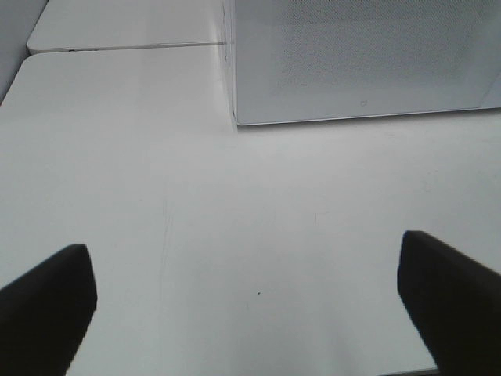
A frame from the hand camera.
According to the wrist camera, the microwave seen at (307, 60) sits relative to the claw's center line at three centimetres up.
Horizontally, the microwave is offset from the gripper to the right.
